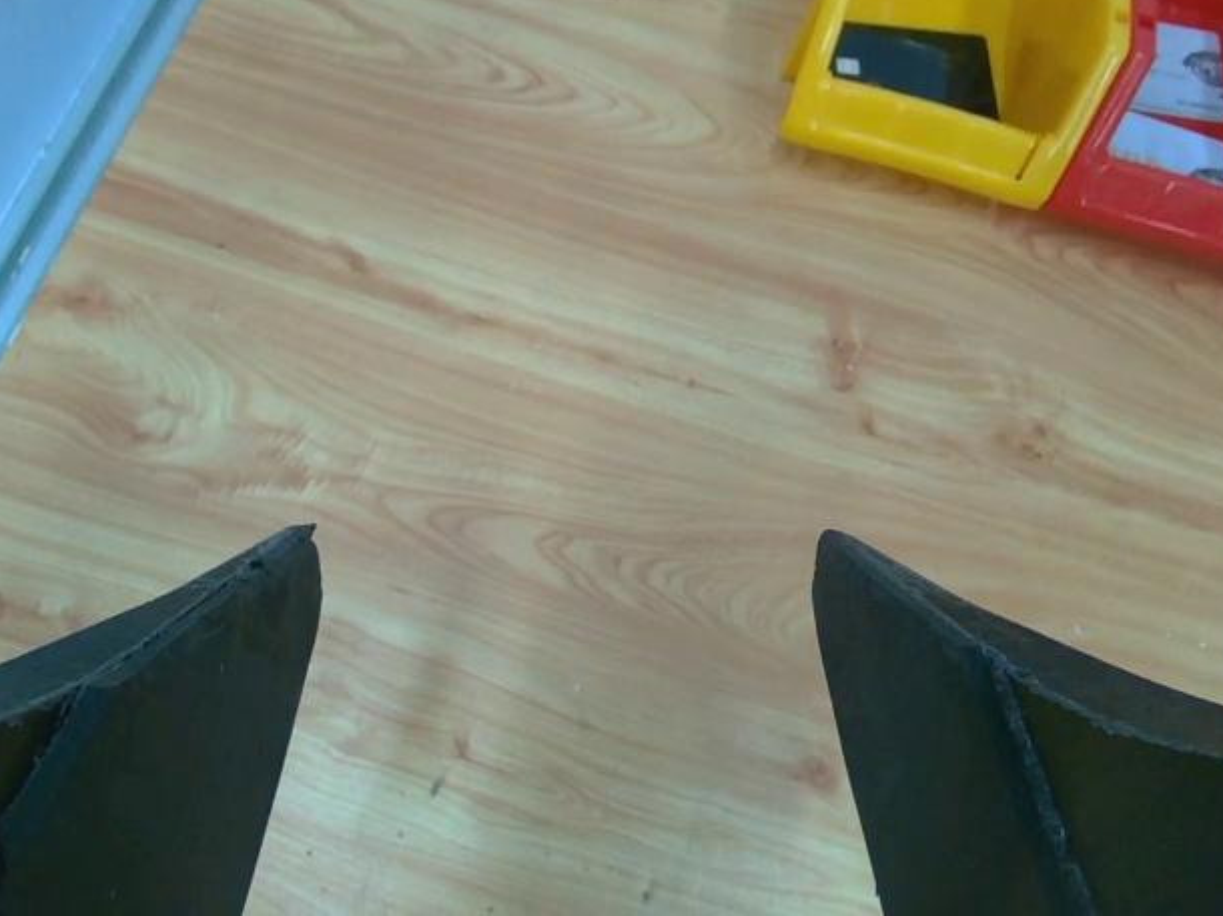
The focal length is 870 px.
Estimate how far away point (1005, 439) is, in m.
0.368
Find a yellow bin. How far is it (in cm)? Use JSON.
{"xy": [1043, 3], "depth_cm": 39.8}
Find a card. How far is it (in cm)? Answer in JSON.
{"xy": [1185, 93], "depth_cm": 42.9}
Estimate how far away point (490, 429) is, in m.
0.346
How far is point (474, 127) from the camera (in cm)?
38.7
